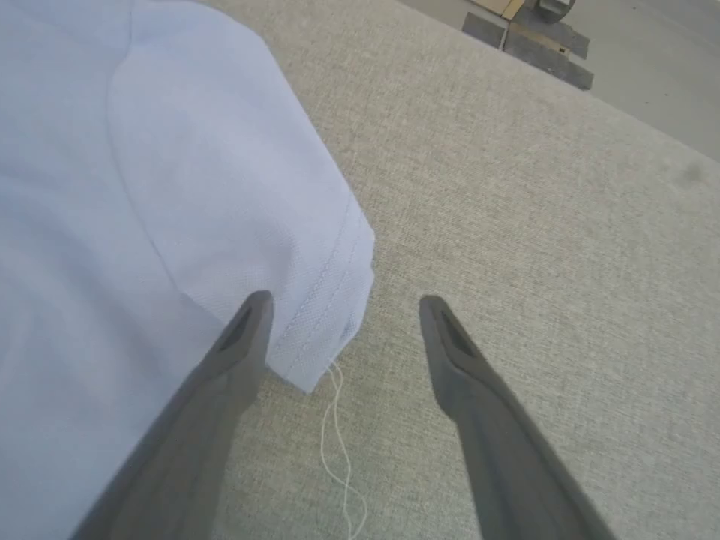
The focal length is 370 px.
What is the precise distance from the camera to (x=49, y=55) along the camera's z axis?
0.14m

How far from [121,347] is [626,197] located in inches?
9.26

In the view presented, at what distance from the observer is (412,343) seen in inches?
5.91

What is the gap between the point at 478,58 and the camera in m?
0.20

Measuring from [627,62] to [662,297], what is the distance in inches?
28.29

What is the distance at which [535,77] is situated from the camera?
8.04 inches

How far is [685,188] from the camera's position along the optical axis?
0.21 m

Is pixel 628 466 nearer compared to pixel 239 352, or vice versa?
pixel 239 352

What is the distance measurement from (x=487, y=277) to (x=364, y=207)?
6.1cm

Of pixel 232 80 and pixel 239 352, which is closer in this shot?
pixel 239 352

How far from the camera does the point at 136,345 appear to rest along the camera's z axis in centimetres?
11.6

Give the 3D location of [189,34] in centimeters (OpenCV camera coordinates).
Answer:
(-7.4, -10.2, 15.3)

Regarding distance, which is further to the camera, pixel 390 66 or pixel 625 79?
pixel 625 79

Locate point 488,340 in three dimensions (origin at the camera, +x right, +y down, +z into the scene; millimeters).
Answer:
(53, 29, 158)

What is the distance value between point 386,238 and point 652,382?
0.452 ft

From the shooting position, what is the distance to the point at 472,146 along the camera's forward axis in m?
0.18

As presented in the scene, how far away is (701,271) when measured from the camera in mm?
194
